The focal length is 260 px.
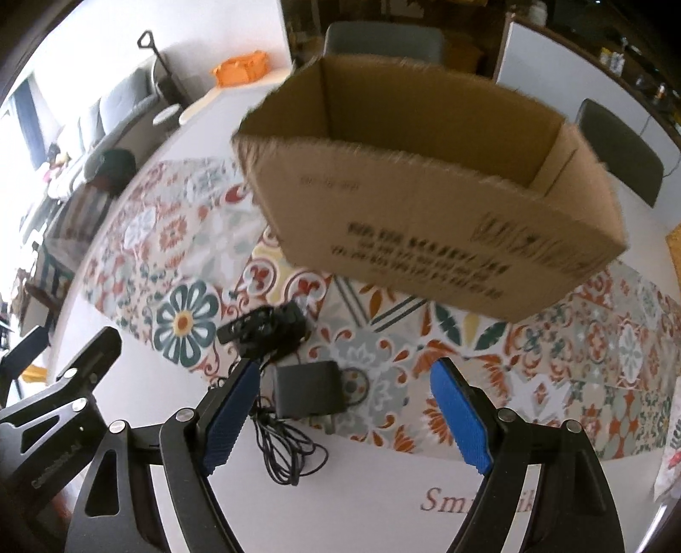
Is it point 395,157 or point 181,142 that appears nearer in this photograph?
point 395,157

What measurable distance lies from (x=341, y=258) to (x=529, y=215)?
14.3 cm

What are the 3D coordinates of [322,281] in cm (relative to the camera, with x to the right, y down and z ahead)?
(-2.1, -1.1, 24.7)

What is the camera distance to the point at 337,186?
130 mm

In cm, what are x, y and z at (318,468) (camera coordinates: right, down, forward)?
(-2.1, 14.4, 18.0)

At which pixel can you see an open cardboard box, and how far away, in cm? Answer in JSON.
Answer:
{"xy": [425, 204], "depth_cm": 12.2}

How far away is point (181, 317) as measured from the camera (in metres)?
0.241

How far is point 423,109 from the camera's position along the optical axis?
0.190m

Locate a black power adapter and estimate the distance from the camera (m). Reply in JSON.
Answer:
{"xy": [308, 393], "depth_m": 0.182}

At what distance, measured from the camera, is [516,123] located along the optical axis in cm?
16.2

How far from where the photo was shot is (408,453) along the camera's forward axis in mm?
182

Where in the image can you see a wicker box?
(672,242)

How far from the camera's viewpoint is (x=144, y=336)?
9.27 inches

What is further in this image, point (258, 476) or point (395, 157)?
point (258, 476)

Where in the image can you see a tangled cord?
(289,451)

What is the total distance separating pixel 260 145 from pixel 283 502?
26.2 cm

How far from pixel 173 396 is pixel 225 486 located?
10.3cm

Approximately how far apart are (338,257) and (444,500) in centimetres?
23.0

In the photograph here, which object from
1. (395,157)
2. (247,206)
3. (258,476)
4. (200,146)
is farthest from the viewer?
(200,146)

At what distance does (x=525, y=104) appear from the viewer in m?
0.140

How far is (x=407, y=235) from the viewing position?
15.2 centimetres
